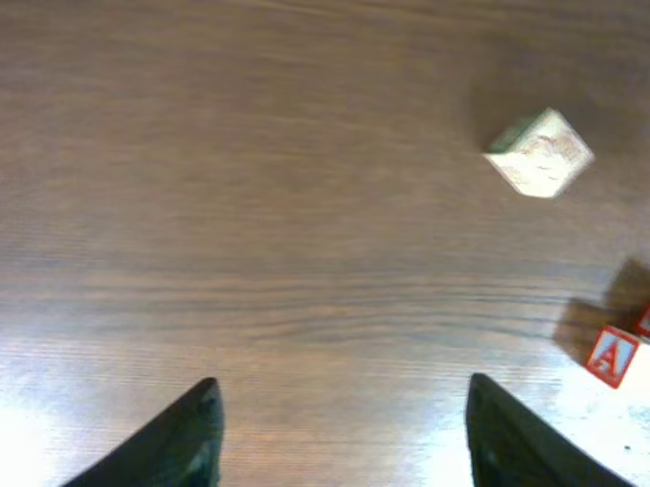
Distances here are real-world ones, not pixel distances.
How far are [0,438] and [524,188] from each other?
0.31m

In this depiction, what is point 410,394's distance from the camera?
0.25 meters

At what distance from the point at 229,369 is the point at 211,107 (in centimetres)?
13.8

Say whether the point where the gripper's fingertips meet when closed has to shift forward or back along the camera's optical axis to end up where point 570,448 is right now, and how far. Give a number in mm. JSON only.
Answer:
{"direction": "back", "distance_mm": 34}

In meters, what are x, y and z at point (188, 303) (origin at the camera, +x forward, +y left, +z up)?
(0.235, 0.071, -0.032)

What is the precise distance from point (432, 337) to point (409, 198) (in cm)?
8.0

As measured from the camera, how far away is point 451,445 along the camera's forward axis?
258 mm

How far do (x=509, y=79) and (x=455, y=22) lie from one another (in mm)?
41

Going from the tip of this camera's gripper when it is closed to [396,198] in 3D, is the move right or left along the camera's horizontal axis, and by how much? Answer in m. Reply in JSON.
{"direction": "right", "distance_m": 0.034}

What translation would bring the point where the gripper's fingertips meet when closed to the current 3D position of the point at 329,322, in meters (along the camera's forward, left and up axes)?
(0.146, 0.001, -0.010)

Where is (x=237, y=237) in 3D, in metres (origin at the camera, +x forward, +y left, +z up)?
(0.232, 0.045, 0.003)

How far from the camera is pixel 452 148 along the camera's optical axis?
231 mm

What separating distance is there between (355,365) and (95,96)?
19.2 cm

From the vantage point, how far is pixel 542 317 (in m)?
0.25

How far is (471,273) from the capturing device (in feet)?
0.79

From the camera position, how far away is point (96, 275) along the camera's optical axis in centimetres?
23.1

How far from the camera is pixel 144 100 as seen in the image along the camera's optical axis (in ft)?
0.72

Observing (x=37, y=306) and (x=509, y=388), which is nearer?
(x=37, y=306)

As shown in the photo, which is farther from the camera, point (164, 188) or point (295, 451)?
point (295, 451)

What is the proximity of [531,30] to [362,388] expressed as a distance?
214 mm

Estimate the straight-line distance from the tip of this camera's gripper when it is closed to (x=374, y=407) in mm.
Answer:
169

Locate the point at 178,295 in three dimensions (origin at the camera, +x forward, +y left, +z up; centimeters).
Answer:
(23.5, 7.7, -2.7)

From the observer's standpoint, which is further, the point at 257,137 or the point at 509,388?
the point at 509,388

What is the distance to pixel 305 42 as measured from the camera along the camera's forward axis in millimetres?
218

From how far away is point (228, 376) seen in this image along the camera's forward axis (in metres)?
0.24
